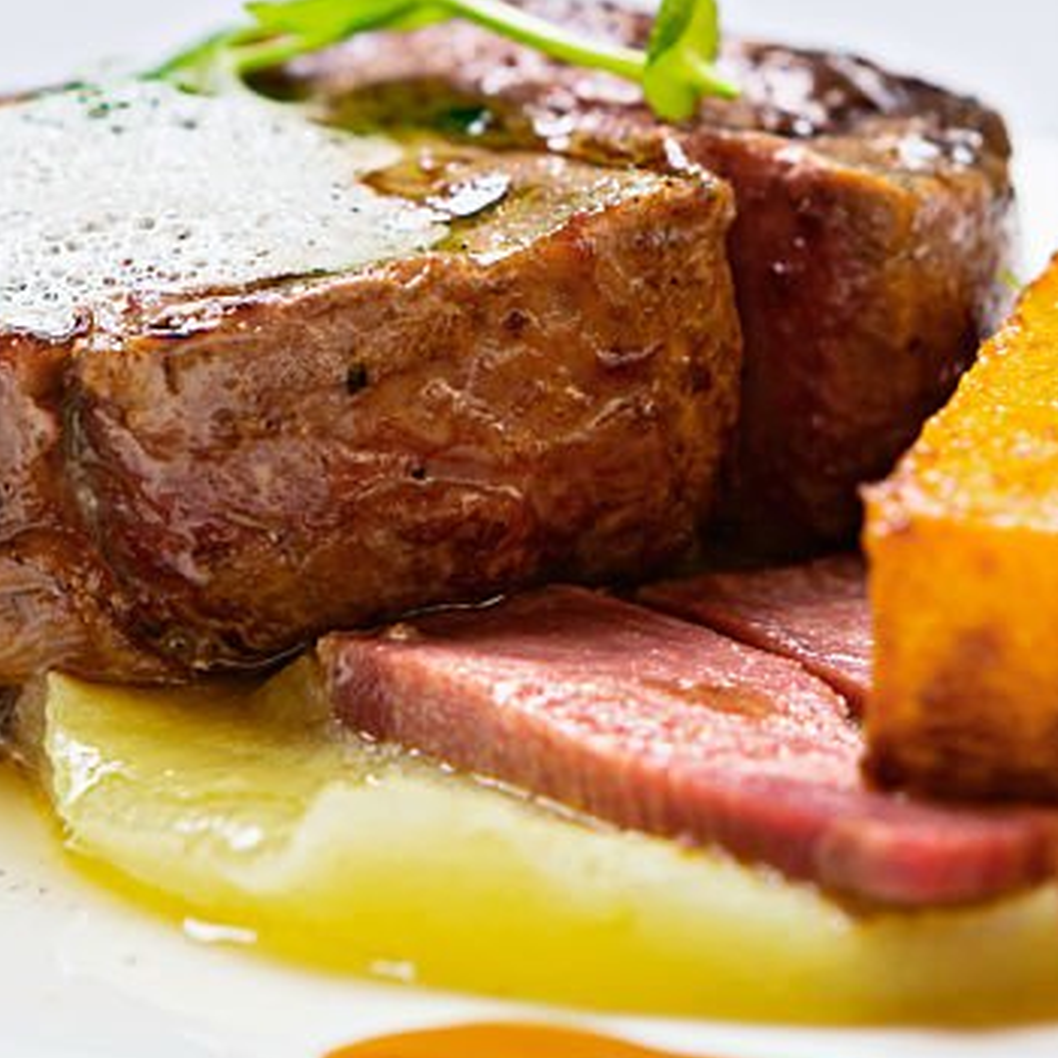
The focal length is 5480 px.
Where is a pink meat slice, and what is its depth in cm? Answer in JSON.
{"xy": [675, 742], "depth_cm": 35.4}
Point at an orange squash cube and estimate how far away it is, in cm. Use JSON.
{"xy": [1056, 545], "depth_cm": 33.9}
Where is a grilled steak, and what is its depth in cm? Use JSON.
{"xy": [197, 385], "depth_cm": 37.5}
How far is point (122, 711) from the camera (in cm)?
37.9
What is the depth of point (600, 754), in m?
0.354
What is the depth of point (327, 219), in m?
0.388
